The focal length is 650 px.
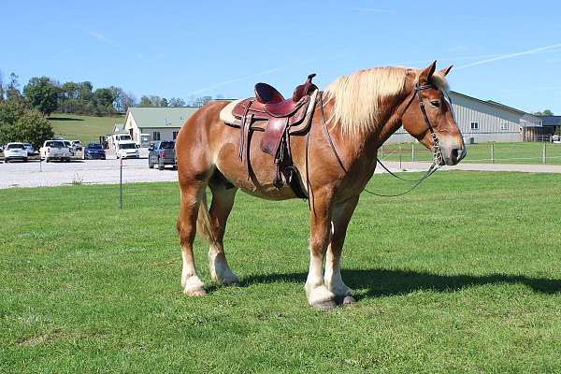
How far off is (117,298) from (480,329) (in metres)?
3.71

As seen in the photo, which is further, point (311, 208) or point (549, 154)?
point (549, 154)

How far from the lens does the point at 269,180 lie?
7051 mm

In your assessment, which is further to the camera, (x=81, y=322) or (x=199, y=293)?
(x=199, y=293)

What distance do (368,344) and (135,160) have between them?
53644 millimetres

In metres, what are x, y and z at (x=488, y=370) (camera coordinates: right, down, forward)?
(1.50, 1.33, 4.73)

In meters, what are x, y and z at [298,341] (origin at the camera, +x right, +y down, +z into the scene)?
(0.15, 1.29, 5.45)

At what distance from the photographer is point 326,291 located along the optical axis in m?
6.62

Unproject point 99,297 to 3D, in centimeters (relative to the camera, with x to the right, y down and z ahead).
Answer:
(-195, 119, 705)

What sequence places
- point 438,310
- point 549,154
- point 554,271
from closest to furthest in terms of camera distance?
point 438,310 < point 554,271 < point 549,154

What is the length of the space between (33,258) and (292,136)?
4.75 meters

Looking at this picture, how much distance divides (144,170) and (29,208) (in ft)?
74.8

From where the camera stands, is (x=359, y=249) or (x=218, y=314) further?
(x=359, y=249)

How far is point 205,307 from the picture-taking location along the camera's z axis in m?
6.69

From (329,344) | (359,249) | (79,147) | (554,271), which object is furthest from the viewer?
(79,147)

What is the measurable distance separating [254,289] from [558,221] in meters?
7.36

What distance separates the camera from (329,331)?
5.75 metres

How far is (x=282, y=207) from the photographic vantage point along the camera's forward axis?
52.1 ft

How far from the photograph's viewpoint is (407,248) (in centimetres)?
998

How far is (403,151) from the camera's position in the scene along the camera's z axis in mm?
60281

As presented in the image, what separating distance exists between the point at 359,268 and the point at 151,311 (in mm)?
3144

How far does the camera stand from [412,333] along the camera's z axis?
18.5 feet

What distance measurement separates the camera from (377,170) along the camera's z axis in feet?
113
